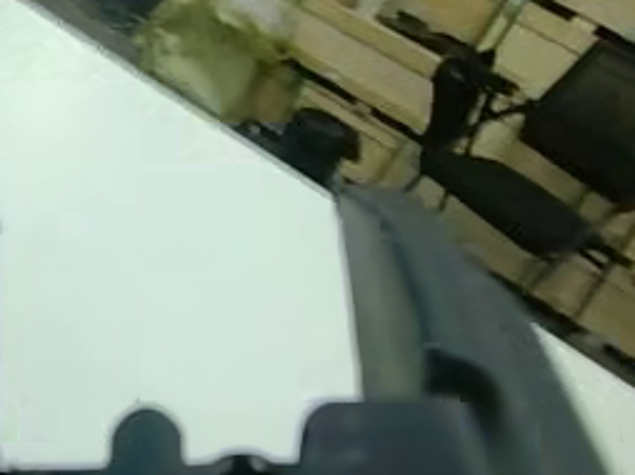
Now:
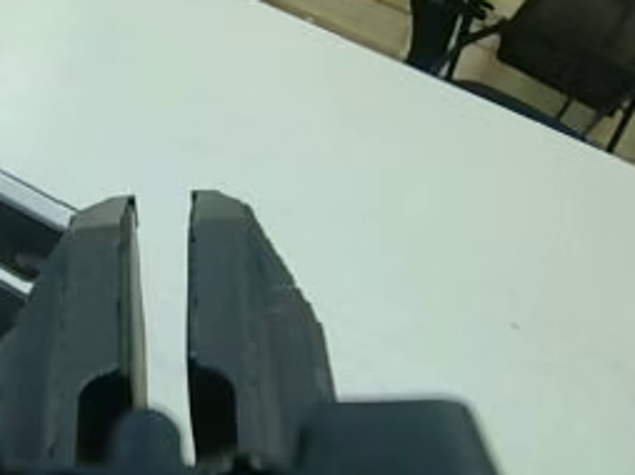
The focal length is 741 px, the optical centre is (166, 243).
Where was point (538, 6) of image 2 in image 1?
[567, 91]
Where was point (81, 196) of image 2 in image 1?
out of view
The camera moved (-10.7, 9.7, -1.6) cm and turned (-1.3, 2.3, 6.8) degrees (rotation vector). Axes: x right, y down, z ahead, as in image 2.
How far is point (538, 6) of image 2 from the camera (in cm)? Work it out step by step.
In image 1: (567, 91)
Lens distortion: small
Without the rotation = (567, 91) rotated by (1.3, -2.3, -6.8) degrees = (510, 33)
Parallax in x = 510 - 538 = -28 px
Pixels from centre = 510 - 166 = 344 px
Depth = (focal length × move right - pixels from centre × move ahead) / parallax = (741 × (-10.7) - 344 × (-1.6)) / (-28) = (-7928.7 - (-550.4)) / (-28) = -7378.3 / (-28) = 263.5 cm
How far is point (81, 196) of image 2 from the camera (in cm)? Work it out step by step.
In image 1: out of view, so can't triangulate
Depth by eye ≈ 27.4 cm
